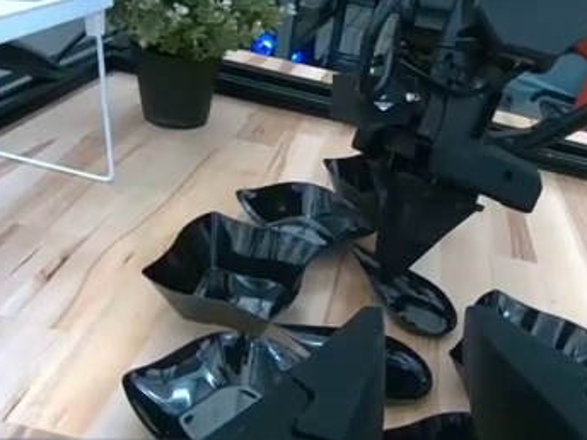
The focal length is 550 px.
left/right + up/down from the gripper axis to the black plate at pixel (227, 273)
left 11.4 cm, down 9.8 cm
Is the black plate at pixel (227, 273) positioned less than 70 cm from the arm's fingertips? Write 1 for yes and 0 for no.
1
